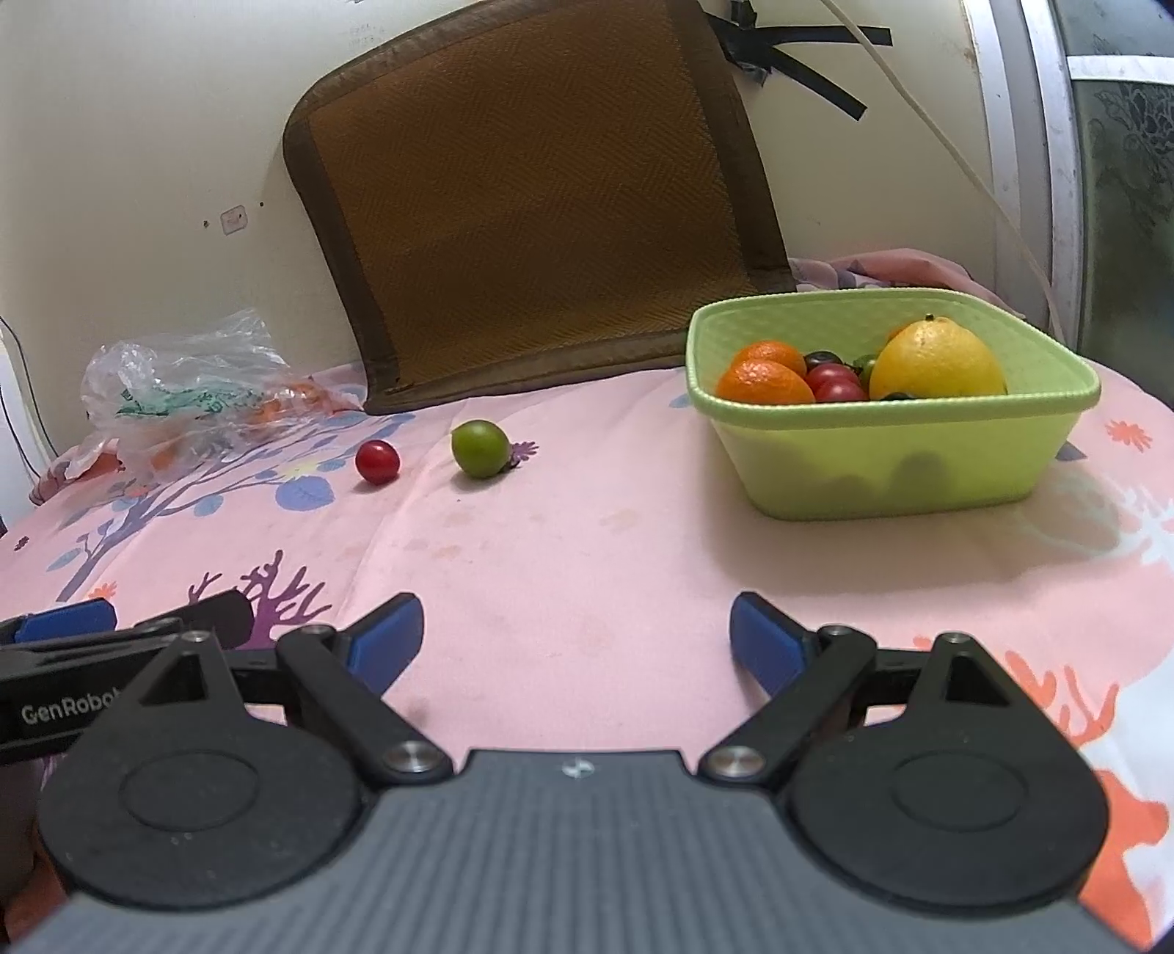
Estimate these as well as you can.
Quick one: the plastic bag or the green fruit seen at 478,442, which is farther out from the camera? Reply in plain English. The plastic bag, by depth.
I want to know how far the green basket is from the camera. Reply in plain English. 162 mm.
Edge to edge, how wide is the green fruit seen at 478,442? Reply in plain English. About 29 mm, judging by the image.
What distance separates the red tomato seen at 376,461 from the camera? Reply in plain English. 296 mm.
